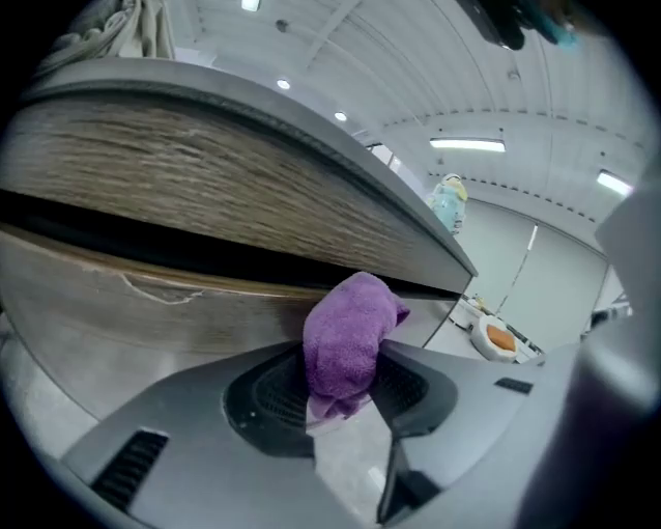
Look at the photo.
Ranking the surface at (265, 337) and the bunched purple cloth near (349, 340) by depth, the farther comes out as the surface at (265, 337).
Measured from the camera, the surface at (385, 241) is 0.110 m away.
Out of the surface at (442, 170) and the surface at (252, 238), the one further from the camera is the surface at (442, 170).
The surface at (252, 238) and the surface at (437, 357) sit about 0.113 m from each other.
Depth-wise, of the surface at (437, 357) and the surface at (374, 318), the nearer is the surface at (437, 357).
